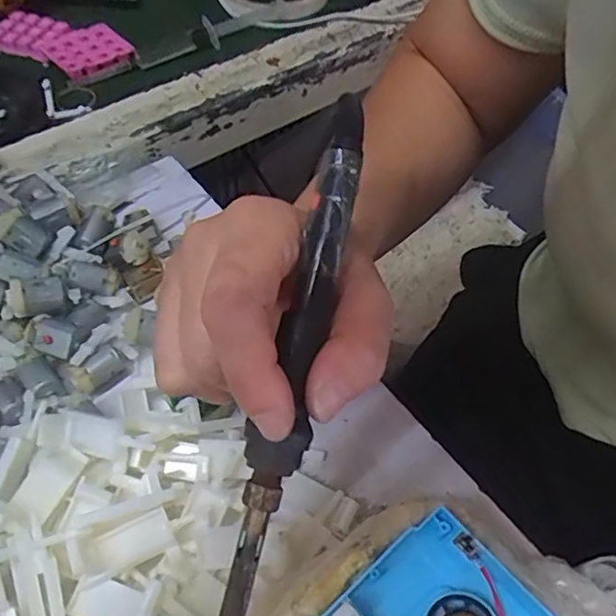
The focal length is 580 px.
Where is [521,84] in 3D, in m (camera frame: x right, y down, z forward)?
(0.130, -0.136, 0.358)

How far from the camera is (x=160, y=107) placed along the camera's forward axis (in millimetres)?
430

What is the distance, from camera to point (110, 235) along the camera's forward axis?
1.101 ft

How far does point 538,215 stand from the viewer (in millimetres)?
1125

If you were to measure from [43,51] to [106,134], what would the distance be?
0.134 meters

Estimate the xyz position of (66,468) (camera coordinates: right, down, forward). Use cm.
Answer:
(-10.8, 7.2, 25.5)

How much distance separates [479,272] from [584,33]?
0.914 feet

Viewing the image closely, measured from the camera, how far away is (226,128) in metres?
0.454

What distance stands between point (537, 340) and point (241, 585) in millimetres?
282

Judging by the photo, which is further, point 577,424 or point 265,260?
point 577,424

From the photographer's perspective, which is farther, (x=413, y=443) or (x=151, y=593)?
(x=413, y=443)

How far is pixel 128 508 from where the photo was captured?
0.240 metres

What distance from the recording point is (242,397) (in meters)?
0.176

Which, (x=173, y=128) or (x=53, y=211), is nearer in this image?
(x=53, y=211)

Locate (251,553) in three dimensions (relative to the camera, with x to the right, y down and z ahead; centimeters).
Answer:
(-1.8, 8.1, 18.8)

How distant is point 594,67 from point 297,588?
9.70 inches

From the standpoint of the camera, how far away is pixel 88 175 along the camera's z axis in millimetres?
389

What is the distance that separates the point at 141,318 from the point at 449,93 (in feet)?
0.763

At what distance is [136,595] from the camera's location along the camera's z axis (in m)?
0.234

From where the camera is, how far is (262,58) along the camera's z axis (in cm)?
46.8

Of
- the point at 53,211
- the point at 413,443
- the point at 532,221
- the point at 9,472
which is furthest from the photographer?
the point at 532,221

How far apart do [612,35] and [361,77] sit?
30.0 cm

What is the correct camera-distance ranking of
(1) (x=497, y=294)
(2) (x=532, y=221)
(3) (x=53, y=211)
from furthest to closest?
1. (2) (x=532, y=221)
2. (1) (x=497, y=294)
3. (3) (x=53, y=211)
